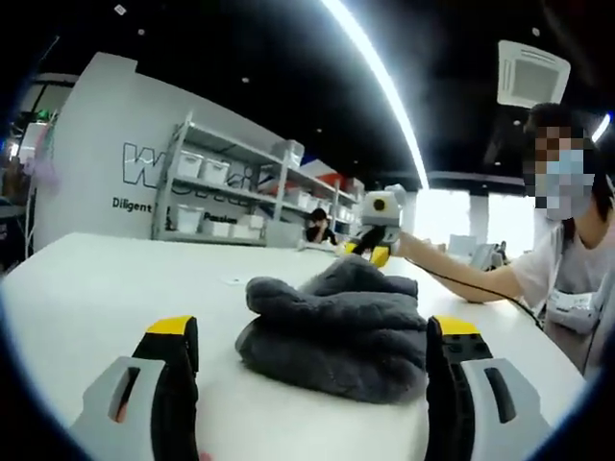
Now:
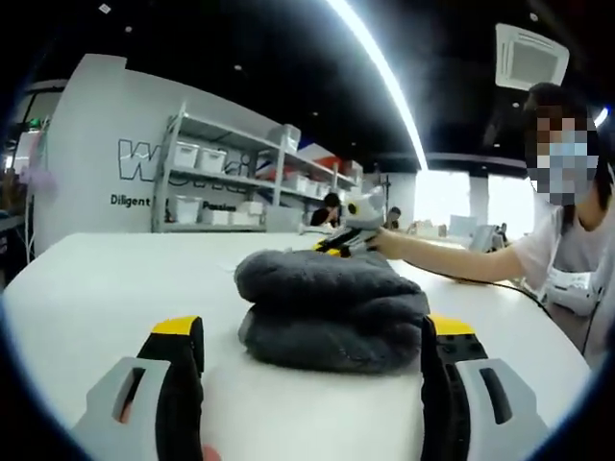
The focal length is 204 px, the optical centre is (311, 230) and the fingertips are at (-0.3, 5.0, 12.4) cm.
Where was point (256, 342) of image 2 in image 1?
[251, 353]
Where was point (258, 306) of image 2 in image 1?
[262, 319]
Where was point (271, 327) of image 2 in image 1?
[271, 340]
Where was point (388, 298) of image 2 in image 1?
[391, 330]
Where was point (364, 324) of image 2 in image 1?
[364, 351]
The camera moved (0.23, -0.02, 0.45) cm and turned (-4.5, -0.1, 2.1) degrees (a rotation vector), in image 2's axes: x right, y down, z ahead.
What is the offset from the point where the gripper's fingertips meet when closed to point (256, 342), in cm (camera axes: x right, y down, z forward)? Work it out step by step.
Match in image 1: (251, 353)
Lens distortion: too large to triangulate
Depth ~ 13.1 cm
Right of the camera ~ -4.1 cm
Down from the camera ~ 8.3 cm
Offset = (right, down, depth) - fingertips = (-4.1, 8.3, 13.1) - (-0.3, 5.0, 12.4) = (-3.8, 3.3, 0.7) cm
Between the fingers? no
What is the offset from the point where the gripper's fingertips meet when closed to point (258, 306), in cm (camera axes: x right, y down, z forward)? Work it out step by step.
Match in image 1: (262, 319)
Lens distortion: small
Without the rotation = (262, 319) rotated by (4.5, 0.1, -2.1) degrees = (267, 302)
Parallax in x = 267 - 258 = 9 px, too small to triangulate
Depth ~ 15.6 cm
Right of the camera ~ -4.3 cm
Down from the camera ~ 6.3 cm
Offset = (right, down, depth) - fingertips = (-4.3, 6.3, 15.6) - (-0.3, 5.0, 12.4) = (-4.0, 1.3, 3.2) cm
Between the fingers? no
